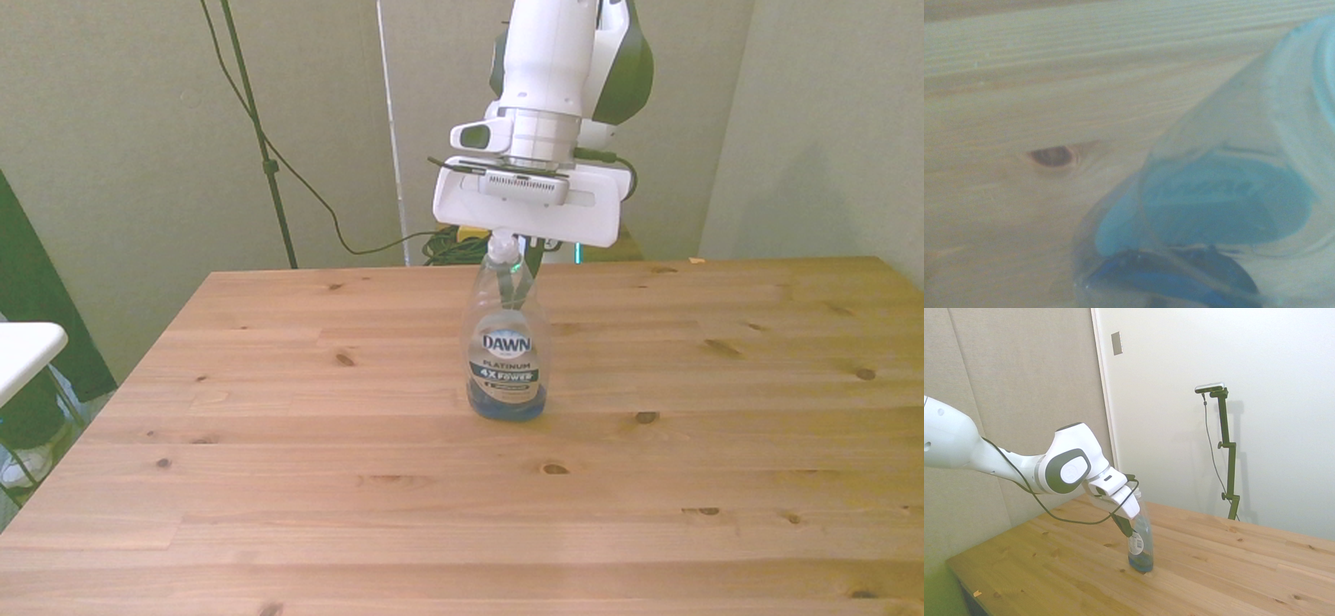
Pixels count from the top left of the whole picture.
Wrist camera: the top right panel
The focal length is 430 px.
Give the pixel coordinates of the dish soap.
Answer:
[1231, 213]

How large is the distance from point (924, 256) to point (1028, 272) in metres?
0.06

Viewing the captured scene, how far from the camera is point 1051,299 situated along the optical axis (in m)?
0.25

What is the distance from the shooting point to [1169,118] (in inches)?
11.86

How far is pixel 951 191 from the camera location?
26.9 cm

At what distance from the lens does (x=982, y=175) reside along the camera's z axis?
0.27 meters

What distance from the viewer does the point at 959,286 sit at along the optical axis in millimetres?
251

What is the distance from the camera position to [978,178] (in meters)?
0.27

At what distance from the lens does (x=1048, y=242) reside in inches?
10.37

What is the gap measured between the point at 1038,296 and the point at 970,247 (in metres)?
0.05

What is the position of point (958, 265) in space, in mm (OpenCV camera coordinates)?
(-99, 64, 255)

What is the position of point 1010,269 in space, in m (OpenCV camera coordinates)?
(-0.069, 0.067, 0.256)

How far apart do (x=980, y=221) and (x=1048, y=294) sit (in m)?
0.06

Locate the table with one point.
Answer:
(1016, 85)

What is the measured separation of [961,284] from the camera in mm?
251
